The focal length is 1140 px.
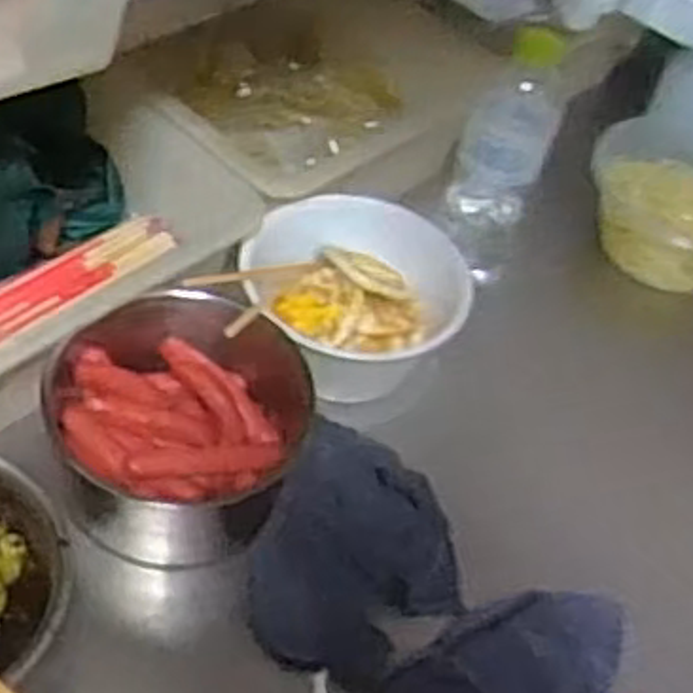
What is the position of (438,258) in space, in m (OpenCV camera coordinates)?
(0.066, -0.067, 0.859)

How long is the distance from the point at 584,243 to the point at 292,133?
28.1cm

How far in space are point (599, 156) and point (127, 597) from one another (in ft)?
1.83

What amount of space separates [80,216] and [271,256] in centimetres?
15.3

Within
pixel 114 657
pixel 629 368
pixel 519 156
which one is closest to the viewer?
pixel 114 657

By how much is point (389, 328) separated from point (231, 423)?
0.532 feet

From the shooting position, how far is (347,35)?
106.5 cm

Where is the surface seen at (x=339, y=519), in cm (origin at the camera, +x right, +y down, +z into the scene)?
(-0.7, 11.1, 75.4)

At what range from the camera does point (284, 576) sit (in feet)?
2.46

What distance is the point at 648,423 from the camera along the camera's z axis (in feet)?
3.30

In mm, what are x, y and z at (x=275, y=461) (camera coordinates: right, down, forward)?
(-49, 75, 768)

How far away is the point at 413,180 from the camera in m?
0.93

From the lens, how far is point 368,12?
106.3 cm

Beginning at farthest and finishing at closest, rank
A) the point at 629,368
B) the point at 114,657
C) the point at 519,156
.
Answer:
the point at 629,368 > the point at 519,156 > the point at 114,657

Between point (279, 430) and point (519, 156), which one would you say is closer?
point (279, 430)

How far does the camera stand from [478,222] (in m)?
0.97

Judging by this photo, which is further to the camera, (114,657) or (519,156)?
(519,156)

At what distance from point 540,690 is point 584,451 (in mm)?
403

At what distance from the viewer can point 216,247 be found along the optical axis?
83.1cm

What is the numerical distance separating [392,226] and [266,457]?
216mm

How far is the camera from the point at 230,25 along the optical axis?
1.06 metres

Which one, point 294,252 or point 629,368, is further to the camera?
point 629,368

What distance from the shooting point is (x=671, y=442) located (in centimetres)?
99.1
